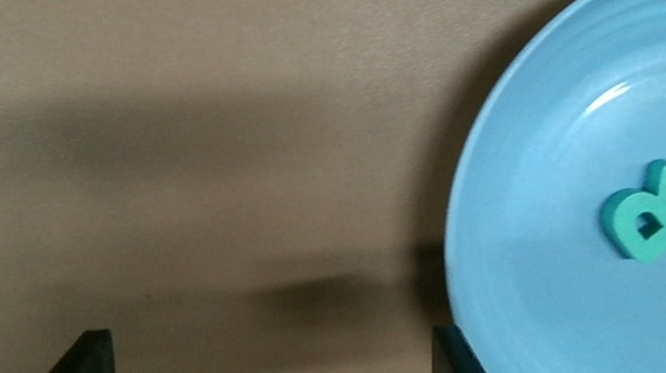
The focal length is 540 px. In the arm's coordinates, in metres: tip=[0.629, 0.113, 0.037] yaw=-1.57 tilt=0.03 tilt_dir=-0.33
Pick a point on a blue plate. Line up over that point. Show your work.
Blue plate: at (637, 78)
Spot straight below the gripper: (279, 285)
Offset right in the image ≈ 0.130 m
Offset up in the image ≈ 0.076 m
Image right, in the arm's axes = (cos(yaw), sin(yaw)) = (cos(-1.57), sin(-1.57)) = (0.001, -1.000)
Image up, in the arm's axes = (-sin(yaw), cos(yaw)) = (1.000, 0.001)
Move = offset right · image right + offset up · image up = 0.130 · (0.001, -1.000) + 0.076 · (1.000, 0.001) = (0.076, -0.130) m
Target = tip + move = (0.629, 0.113) + (0.076, -0.130) = (0.705, -0.017) m
Distance to move = √(0.076² + (-0.130)²) = 0.151 m
Lined up before moving (within 0.02 m)? 0.151 ≥ 0.02, so no
